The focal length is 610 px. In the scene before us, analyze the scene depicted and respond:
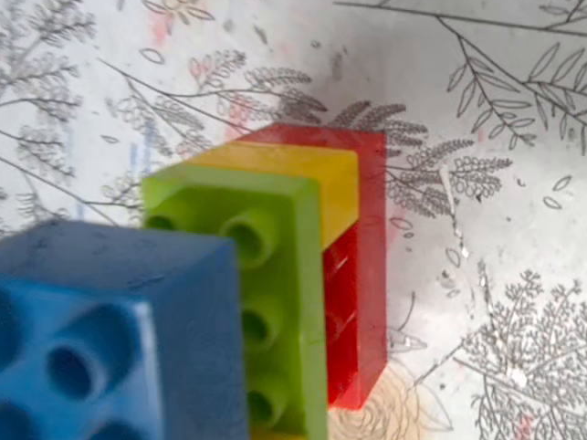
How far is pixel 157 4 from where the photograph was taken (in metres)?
0.175

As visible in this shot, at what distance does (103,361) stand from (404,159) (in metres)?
0.089

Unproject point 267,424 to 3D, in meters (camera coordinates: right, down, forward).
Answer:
(-0.003, 0.037, 0.132)

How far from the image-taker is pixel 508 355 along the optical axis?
0.526ft

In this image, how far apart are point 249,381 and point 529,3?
95 mm

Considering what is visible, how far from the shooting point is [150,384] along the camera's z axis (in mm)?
91

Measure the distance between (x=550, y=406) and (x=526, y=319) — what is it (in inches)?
0.97

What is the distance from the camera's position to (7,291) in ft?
0.315

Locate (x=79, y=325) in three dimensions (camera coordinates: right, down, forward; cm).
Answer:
(-2.4, 1.1, 9.0)

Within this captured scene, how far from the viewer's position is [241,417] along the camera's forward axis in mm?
109

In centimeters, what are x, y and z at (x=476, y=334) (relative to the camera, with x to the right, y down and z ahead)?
(4.9, 2.9, 16.3)

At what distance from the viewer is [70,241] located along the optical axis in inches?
4.15

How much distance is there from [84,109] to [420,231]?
99 mm

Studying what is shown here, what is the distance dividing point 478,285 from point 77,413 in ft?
0.316

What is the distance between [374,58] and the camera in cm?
15.2

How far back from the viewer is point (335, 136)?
0.157 metres

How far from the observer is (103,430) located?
0.095 m
